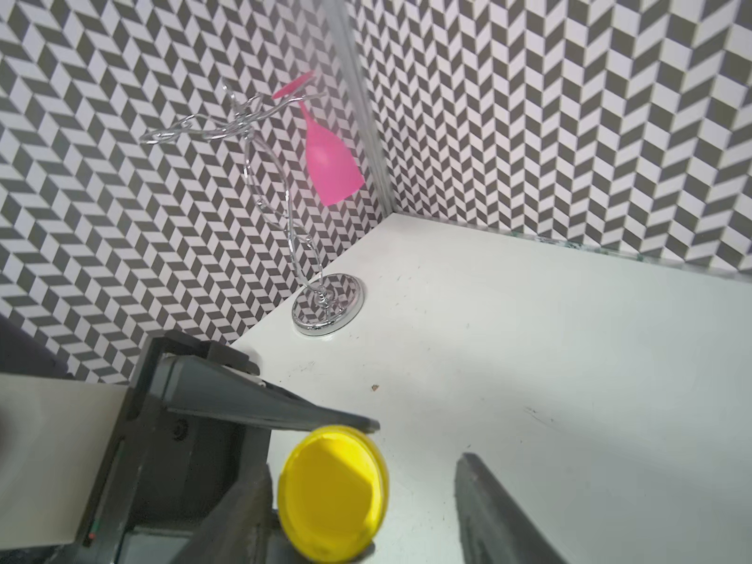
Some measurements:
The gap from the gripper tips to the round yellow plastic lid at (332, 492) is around 1 centimetre.
